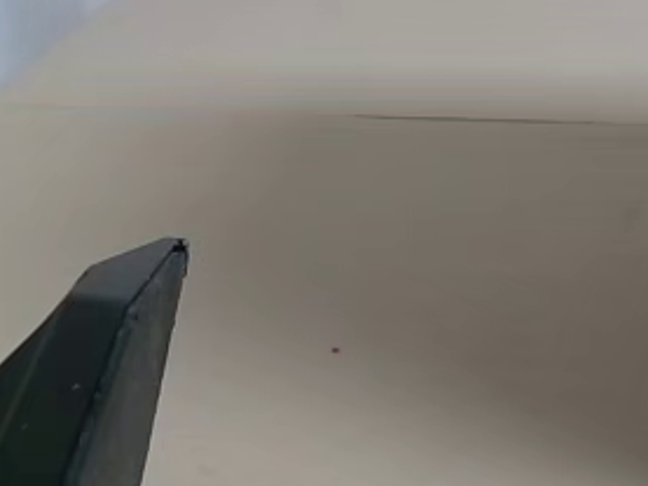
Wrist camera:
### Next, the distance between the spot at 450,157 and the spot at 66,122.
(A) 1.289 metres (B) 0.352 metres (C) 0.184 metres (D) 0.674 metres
(C)

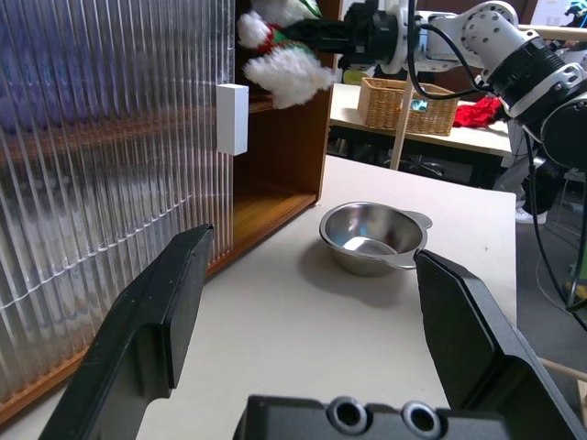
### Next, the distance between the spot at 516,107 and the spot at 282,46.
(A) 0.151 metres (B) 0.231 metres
(B)

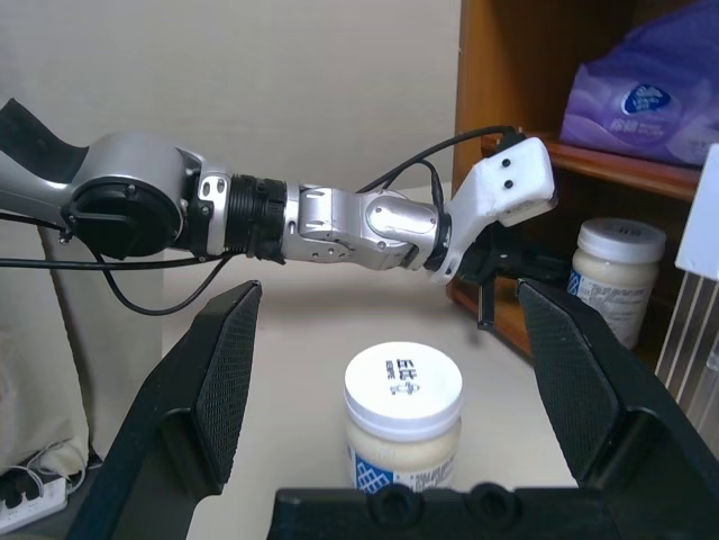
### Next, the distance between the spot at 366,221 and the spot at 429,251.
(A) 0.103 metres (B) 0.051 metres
(B)

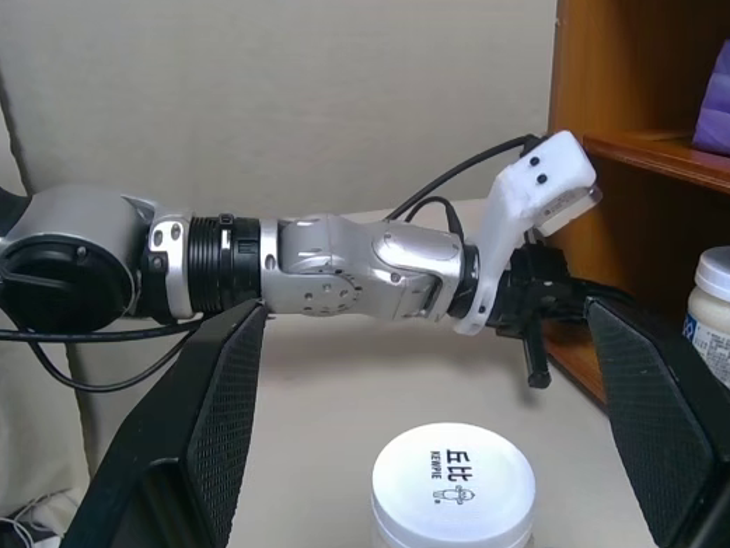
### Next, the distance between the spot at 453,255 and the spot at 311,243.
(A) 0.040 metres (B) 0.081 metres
(B)

